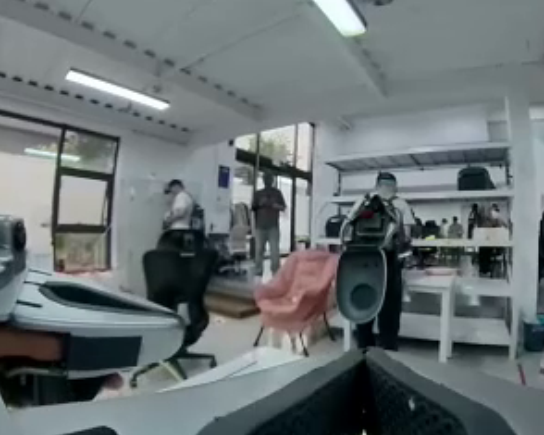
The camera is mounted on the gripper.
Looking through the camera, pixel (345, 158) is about 276 centimetres away.
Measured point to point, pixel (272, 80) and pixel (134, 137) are 283 centimetres apart.
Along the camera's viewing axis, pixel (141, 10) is 217 centimetres out.
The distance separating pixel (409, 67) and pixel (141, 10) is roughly 267 centimetres.
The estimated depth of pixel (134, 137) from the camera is 484 centimetres.
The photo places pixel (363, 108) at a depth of 319 centimetres.
